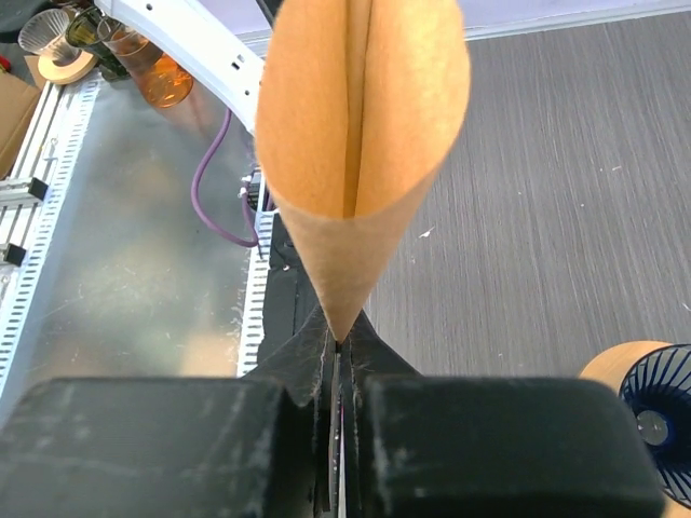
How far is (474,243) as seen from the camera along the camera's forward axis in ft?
1.681

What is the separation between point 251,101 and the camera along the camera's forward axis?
1.389ft

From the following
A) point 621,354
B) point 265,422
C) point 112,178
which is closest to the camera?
point 265,422

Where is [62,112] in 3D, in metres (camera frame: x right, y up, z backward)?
(-0.513, 0.263, -0.753)

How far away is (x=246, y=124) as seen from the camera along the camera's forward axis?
450 mm

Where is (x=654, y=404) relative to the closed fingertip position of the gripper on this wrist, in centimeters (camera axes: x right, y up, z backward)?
(22.7, -8.8, -15.5)

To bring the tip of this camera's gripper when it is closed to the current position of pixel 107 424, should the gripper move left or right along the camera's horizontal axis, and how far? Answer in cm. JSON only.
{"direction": "left", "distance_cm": 1.6}

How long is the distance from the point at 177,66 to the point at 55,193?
0.287m

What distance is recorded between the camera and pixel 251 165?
623mm

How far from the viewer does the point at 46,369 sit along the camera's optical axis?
562 mm

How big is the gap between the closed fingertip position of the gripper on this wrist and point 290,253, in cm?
40.9

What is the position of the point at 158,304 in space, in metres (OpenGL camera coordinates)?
(-0.253, -0.062, -0.565)

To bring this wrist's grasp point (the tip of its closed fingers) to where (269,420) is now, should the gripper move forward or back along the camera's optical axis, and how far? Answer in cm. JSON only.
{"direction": "back", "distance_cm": 10.7}

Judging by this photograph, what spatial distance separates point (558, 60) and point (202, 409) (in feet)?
2.284

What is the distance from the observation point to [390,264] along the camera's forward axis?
52.3 cm

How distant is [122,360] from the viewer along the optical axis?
54.4cm

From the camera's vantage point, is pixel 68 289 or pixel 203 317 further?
pixel 68 289

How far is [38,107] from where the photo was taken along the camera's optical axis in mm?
773

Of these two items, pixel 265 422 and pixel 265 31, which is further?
pixel 265 31

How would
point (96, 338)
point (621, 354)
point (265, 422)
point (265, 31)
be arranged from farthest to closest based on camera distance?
point (265, 31) > point (96, 338) > point (621, 354) > point (265, 422)

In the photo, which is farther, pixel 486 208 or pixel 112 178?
pixel 112 178

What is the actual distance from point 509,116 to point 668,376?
15.56 inches

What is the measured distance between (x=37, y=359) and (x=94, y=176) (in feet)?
0.959

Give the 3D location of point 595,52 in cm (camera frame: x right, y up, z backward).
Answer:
(34.4, 28.6, -58.0)

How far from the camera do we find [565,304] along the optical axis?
0.464 m

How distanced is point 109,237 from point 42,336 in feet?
0.530
